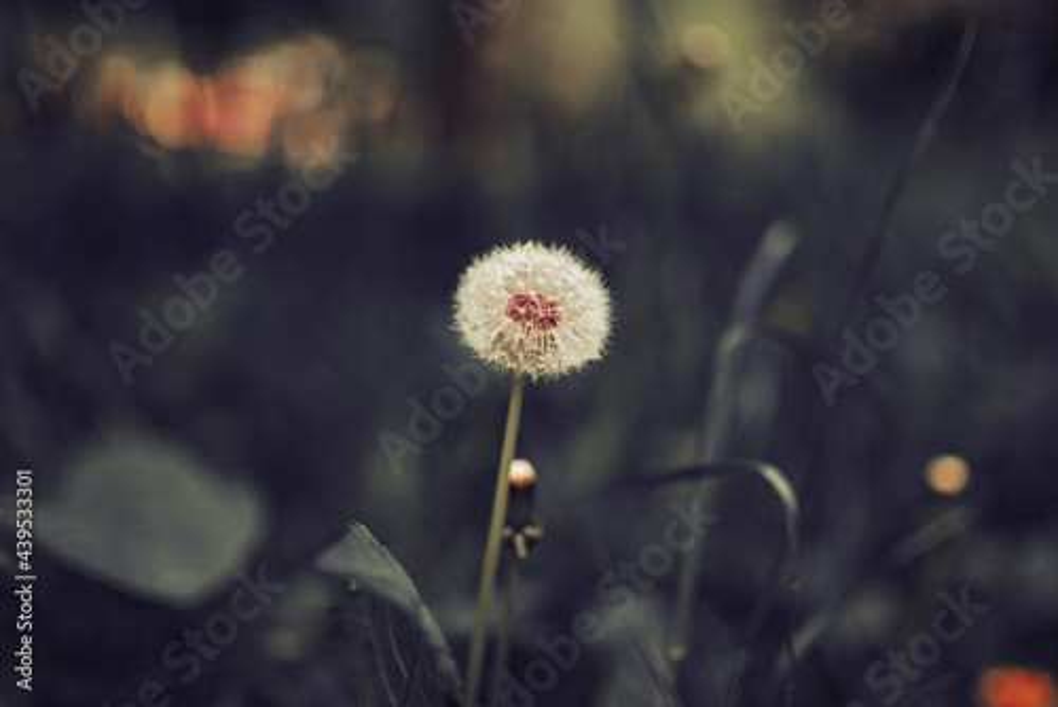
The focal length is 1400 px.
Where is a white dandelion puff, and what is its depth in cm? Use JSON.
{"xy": [534, 310], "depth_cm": 36.7}
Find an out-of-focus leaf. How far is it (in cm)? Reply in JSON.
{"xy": [151, 521], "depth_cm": 47.1}
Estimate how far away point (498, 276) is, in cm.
37.1
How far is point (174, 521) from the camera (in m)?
0.474
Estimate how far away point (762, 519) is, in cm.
59.0
